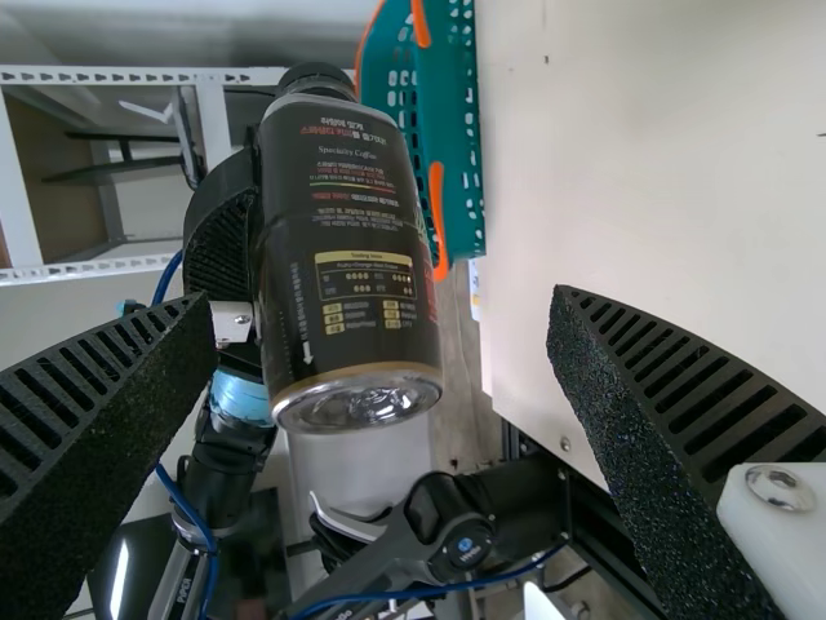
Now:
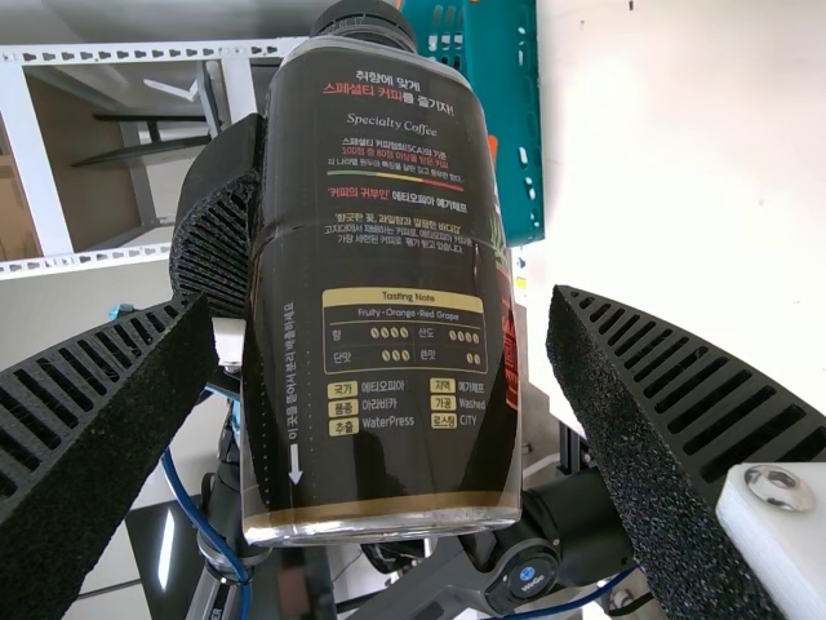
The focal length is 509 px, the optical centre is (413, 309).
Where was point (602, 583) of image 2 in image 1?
[535, 557]
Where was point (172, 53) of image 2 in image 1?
[148, 78]
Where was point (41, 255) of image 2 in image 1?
[10, 266]
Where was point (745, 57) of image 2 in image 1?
[625, 106]
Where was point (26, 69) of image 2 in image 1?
[4, 87]
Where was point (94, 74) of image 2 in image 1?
[69, 94]
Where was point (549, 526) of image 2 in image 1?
[485, 502]
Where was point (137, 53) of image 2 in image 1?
[114, 76]
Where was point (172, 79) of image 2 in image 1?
[146, 101]
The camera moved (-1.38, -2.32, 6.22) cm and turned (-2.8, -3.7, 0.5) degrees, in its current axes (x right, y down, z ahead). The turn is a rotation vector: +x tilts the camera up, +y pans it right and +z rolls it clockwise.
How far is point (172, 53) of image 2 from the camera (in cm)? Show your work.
Same point in image 1: (148, 78)
Lens distortion: small
With the camera's turn undone = (148, 78) rotated by (2.8, 3.7, -0.5) degrees = (181, 57)
Disparity in x = 181 − 172 = 9 px, too small to triangulate
Depth ≈ 95.2 cm
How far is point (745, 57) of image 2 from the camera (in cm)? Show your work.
Same point in image 1: (625, 106)
Lens distortion: small
With the camera's turn undone = (625, 106) rotated by (2.8, 3.7, -0.5) degrees = (668, 68)
Disparity in x = 668 − 745 = -77 px
Pixels from centre = 668 − 413 = 255 px
Depth = (focal length × move right − pixels from centre × move ahead) ÷ disparity = (509 × (-1.38) − 255 × 6.22) ÷ (-77) = (-702.42 − 1586.1) ÷ (-77) = -2288.52 ÷ (-77) = 29.7 cm
